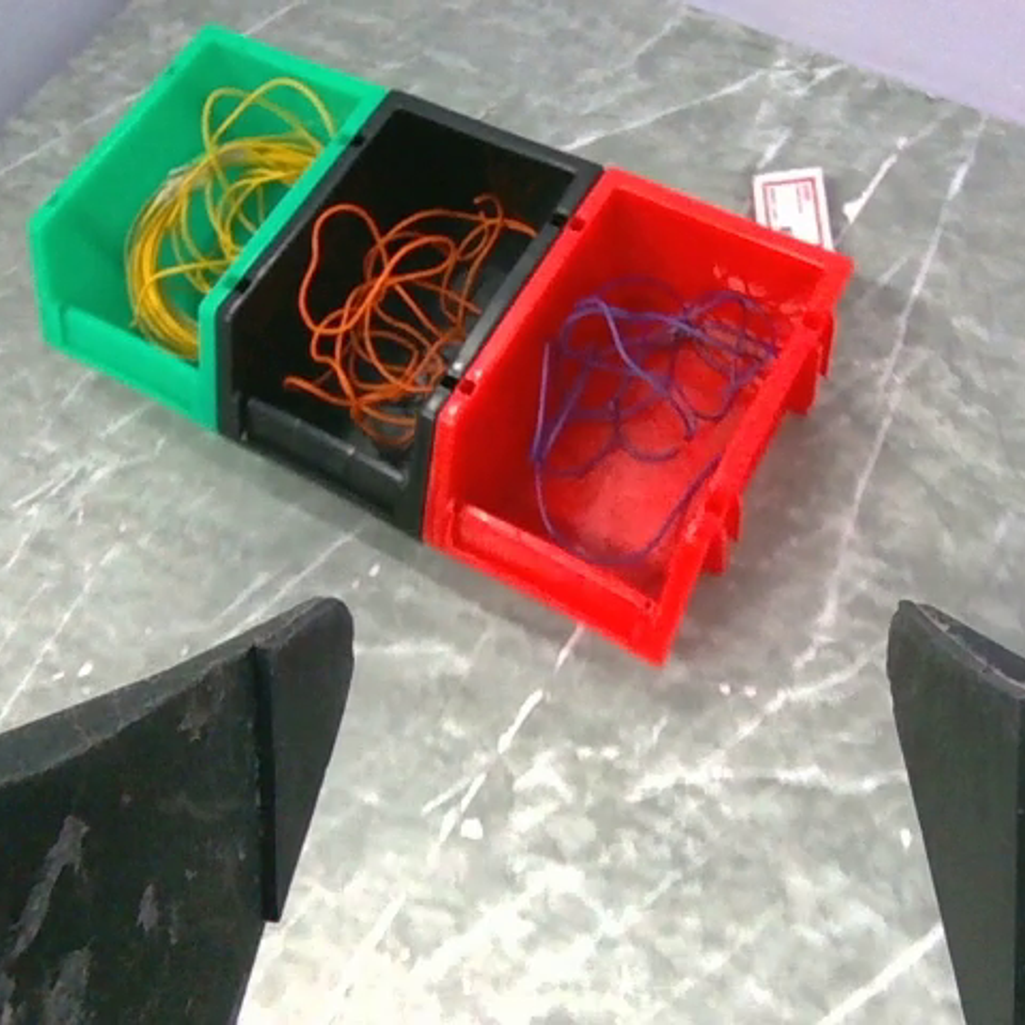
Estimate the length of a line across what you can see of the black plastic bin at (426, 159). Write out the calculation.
Actual span: about 18.2 cm
Edges: (296, 469), (471, 117)
Span in the image = sqrt((471 - 296)^2 + (469 - 117)^2) = 393 px
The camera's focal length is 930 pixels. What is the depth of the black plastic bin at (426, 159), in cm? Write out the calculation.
Depth = focal length * actual span / span in the image = 930 * 18.2 / 393 = 43.1 cm
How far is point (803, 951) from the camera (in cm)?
35.7
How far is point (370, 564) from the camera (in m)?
0.438
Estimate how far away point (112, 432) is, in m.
0.483
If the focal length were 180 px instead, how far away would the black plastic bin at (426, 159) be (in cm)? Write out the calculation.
Depth = focal length * actual span / span in the image = 180 * 18.2 / 393 = 8.3 cm
